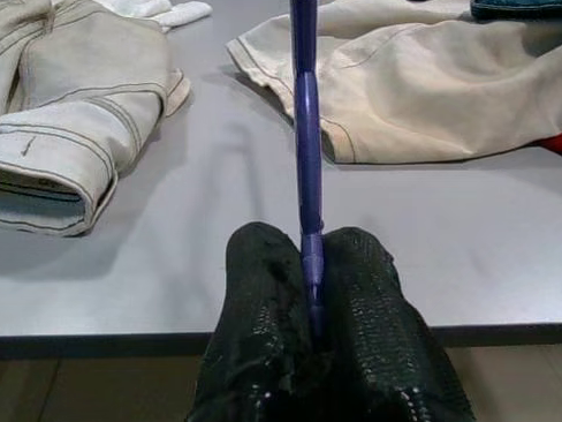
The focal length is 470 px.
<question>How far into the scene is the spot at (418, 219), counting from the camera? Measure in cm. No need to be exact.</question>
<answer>Somewhere near 27 centimeters.</answer>
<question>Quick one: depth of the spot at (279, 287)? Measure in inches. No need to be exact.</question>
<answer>Around 3 inches.</answer>
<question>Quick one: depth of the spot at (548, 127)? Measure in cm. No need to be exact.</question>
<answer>Its depth is about 35 centimeters.</answer>
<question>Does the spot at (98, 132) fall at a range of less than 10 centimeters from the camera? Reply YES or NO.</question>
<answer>NO</answer>
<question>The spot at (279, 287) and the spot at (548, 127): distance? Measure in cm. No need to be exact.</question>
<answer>approx 35 centimeters</answer>
